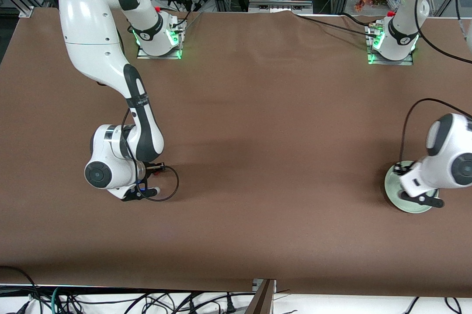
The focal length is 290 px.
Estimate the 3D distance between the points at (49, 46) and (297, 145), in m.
1.197
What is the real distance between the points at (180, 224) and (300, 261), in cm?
44.5
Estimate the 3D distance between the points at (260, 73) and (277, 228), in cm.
65.2
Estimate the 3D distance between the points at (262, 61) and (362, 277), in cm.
93.8
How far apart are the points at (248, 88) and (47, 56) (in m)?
0.907
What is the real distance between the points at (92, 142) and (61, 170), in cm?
50.0
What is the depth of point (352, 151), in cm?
111.4
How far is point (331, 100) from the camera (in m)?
1.189
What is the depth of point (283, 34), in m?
1.281
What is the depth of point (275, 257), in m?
0.991
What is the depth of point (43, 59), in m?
1.256
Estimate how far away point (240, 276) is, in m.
0.969
